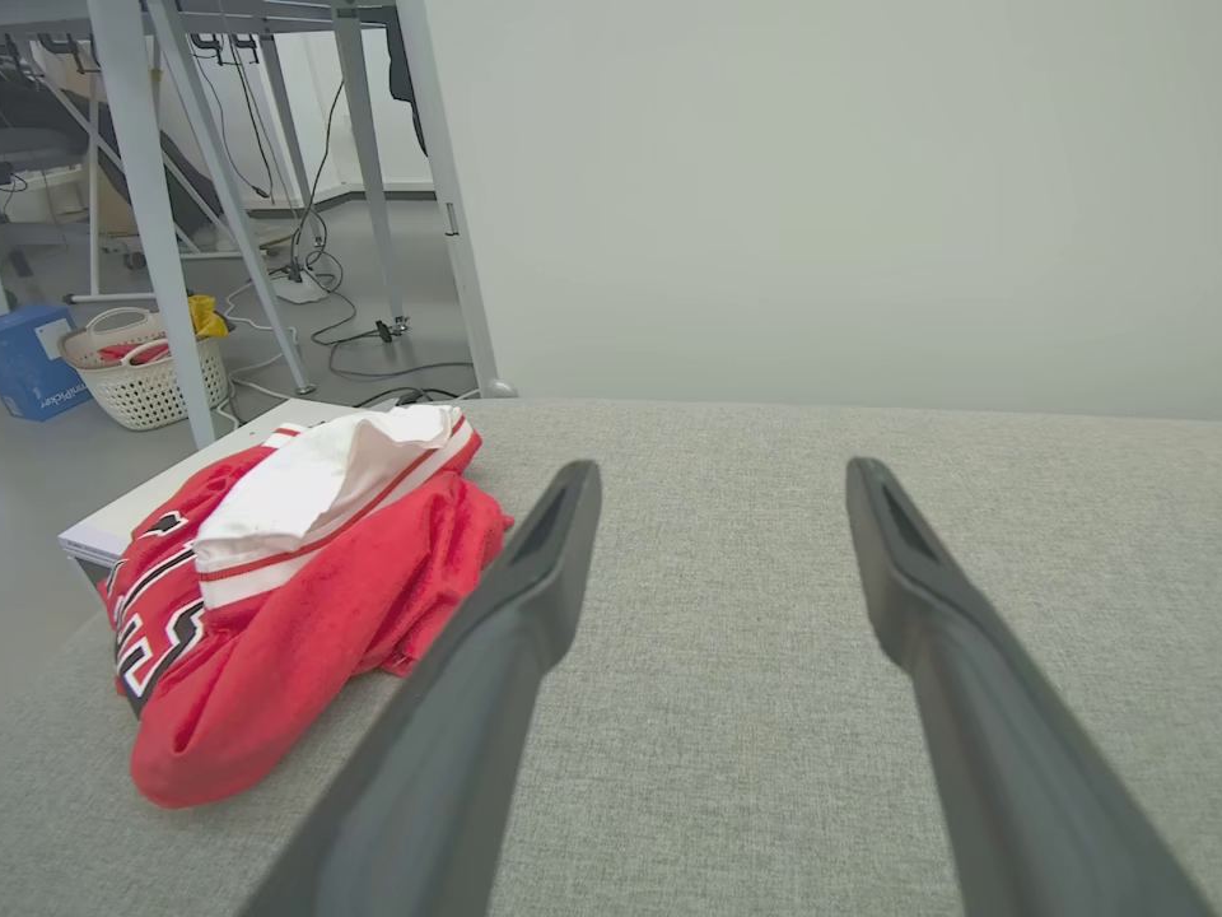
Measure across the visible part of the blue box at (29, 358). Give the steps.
Real size ~ 21.4 cm
Opposite edges: (13, 311), (49, 416)
Apparent size = sqrt((49 - 13)**2 + (416 - 311)**2) = 111 px
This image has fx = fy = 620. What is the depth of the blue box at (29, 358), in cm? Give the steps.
Distance = focal length * real size / apparent size = 620 * 21.4 / 111 = 119.5 cm
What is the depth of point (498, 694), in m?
0.069
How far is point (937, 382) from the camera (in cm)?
66.9
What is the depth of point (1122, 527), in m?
0.324
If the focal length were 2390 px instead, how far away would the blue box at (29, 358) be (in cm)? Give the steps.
Distance = focal length * real size / apparent size = 2390 * 21.4 / 111 = 460.8 cm
